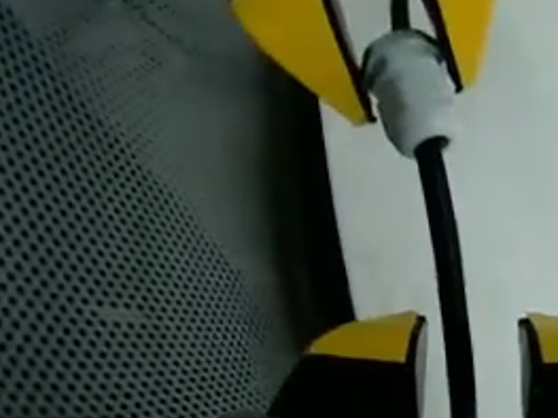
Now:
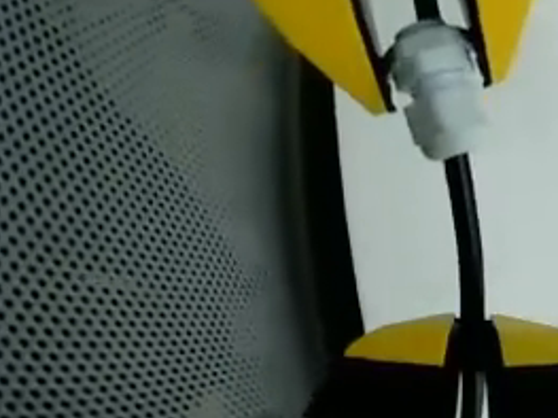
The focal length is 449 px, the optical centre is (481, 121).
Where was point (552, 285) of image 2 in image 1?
[547, 285]
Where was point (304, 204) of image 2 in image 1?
[299, 219]
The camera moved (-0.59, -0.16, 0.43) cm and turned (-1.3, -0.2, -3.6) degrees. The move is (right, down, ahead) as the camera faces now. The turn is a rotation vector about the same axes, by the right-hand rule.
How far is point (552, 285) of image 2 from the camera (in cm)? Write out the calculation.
Same point in image 1: (547, 285)
Lens distortion: too large to triangulate
Depth by eye ≈ 20.1 cm
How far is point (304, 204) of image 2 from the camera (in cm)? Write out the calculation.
Same point in image 1: (299, 219)
Lens distortion: too large to triangulate
Depth by eye ≈ 18.7 cm
